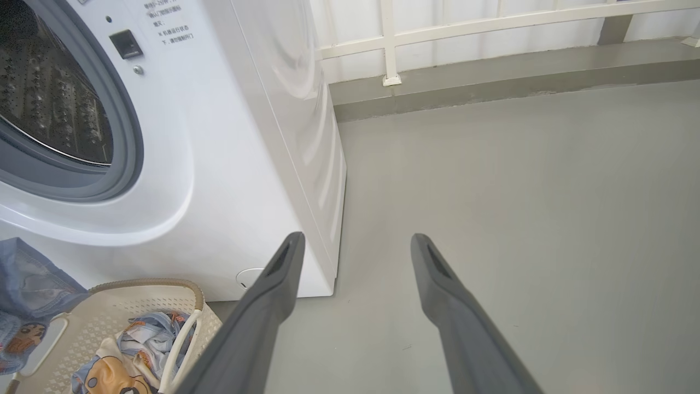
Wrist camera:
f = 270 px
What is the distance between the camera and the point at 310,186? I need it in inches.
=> 16.6in
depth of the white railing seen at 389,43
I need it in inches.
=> 37.0in
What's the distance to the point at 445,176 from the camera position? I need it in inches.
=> 27.0in
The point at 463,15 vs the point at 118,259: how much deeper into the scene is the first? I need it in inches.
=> 18.7in
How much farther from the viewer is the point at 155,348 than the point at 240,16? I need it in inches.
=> 7.0in
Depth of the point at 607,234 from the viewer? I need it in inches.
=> 19.0in
